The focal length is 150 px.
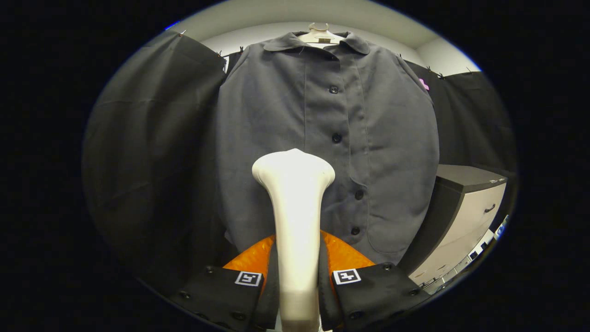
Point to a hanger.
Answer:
(318, 36)

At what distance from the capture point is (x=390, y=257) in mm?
218

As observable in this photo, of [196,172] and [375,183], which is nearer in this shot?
[375,183]

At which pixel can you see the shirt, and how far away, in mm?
(322, 138), 231 mm

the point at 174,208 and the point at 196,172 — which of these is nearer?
the point at 174,208

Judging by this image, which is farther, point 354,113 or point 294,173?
point 354,113

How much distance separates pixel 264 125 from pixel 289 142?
0.05m

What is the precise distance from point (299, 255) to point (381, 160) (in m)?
0.21

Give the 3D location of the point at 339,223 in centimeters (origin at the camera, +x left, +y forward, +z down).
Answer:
(-6.5, 23.2, 9.8)

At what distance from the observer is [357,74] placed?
0.22 m

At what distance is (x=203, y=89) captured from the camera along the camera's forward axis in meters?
0.66

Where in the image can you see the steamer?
(295, 203)

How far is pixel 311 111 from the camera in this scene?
229mm

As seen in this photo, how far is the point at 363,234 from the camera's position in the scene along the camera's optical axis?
0.741 ft

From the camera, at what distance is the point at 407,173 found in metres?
0.22

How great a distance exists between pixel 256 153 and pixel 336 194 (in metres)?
0.14

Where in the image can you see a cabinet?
[465,216]

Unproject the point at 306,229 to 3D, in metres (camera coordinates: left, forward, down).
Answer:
(-0.006, 0.112, 0.052)

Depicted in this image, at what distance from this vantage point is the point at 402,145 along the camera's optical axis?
0.22m

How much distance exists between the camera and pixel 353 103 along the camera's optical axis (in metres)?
0.22

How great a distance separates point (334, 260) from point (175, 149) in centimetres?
76.4
